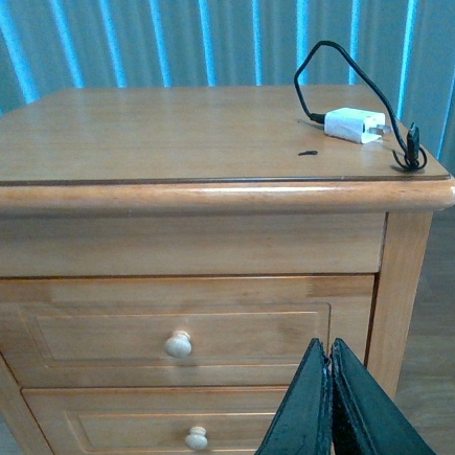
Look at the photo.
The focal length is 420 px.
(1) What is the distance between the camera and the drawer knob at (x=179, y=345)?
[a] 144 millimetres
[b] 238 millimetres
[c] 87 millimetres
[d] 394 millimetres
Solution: d
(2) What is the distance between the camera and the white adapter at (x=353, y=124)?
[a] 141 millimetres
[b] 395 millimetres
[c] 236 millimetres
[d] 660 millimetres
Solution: b
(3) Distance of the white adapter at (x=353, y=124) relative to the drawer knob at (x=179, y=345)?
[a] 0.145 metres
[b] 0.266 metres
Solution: b
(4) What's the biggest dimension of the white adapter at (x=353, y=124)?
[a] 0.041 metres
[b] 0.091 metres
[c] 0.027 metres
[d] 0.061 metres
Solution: d
